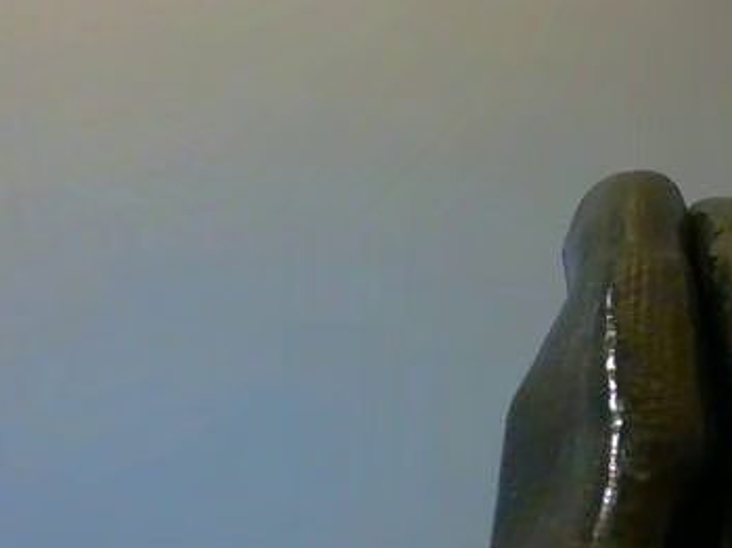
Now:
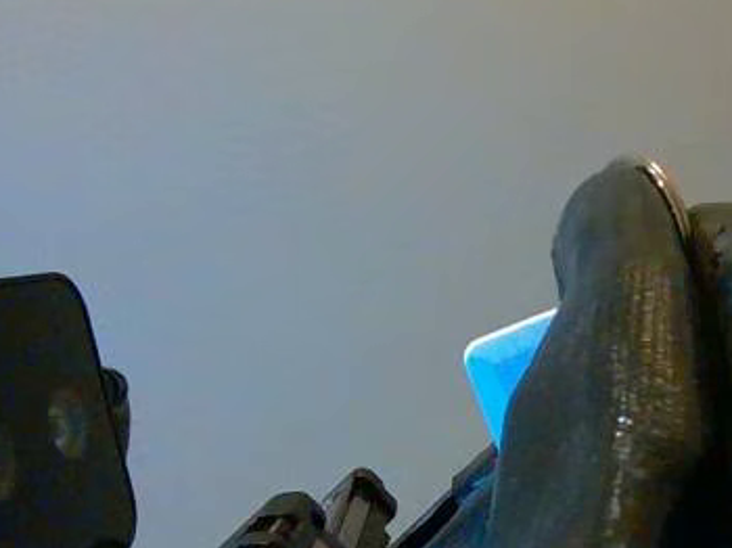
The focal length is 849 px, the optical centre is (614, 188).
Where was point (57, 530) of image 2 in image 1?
out of view
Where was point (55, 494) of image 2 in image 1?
out of view
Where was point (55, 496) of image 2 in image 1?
out of view
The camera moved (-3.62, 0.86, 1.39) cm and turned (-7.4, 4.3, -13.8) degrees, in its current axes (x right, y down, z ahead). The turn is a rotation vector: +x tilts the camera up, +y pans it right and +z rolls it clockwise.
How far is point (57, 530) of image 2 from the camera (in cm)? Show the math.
In image 1: out of view, so can't triangulate
Depth by eye ~ 12.6 cm
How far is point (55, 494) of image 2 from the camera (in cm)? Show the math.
In image 1: out of view, so can't triangulate
Depth by eye ~ 12.8 cm
